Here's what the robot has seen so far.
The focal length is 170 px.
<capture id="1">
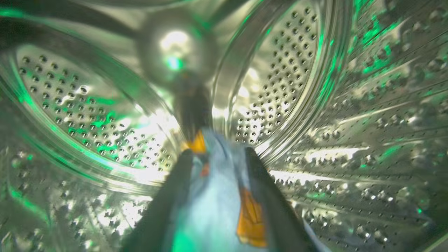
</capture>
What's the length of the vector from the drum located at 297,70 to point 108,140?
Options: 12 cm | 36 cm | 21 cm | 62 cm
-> 36 cm
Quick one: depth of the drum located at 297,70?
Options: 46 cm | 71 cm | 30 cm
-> 30 cm
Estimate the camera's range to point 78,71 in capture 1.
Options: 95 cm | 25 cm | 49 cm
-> 25 cm
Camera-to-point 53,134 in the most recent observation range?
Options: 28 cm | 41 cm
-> 28 cm
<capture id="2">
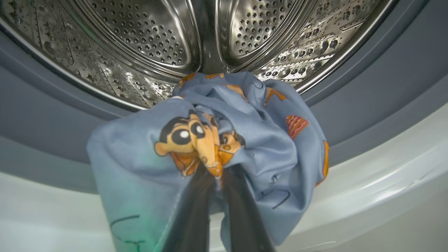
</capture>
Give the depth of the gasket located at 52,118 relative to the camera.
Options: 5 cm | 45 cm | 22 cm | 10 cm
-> 10 cm
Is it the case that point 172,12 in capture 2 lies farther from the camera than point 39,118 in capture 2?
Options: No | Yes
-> Yes
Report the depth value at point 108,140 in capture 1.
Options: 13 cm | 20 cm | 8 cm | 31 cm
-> 31 cm
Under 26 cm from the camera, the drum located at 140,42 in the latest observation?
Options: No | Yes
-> No
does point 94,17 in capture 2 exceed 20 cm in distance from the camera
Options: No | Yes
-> Yes
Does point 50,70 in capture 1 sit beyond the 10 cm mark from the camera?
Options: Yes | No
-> Yes
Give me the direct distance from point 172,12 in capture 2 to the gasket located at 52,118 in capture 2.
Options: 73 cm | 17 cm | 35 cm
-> 35 cm
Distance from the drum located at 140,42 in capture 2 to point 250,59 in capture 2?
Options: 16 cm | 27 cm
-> 27 cm
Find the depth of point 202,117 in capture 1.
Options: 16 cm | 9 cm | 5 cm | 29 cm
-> 29 cm
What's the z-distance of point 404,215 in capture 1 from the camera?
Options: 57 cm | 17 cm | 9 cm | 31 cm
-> 17 cm
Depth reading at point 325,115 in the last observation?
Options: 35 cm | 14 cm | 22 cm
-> 14 cm
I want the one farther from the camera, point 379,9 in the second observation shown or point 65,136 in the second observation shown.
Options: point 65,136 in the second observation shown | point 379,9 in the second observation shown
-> point 379,9 in the second observation shown
